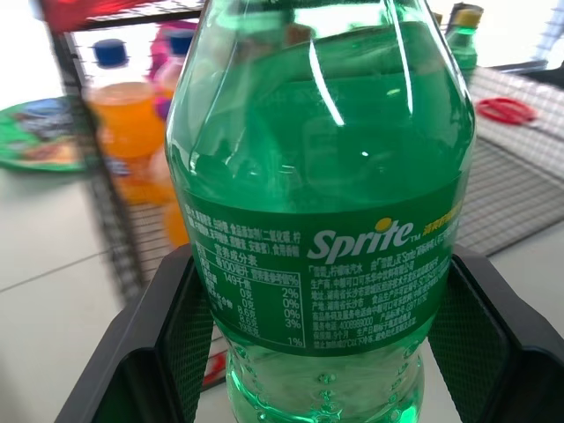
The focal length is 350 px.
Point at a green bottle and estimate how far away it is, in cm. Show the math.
Location: (328, 300)
Endpoints: (182, 211), (459, 211)
Size in the image = 459 − 182 = 277 px
Real size ≈ 4.9 cm
Depth = focal length × real size ÷ size in the image = 350 × 4.9 ÷ 277 = 6.2 cm
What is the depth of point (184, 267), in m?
0.075
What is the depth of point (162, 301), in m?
0.066
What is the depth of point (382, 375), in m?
0.073
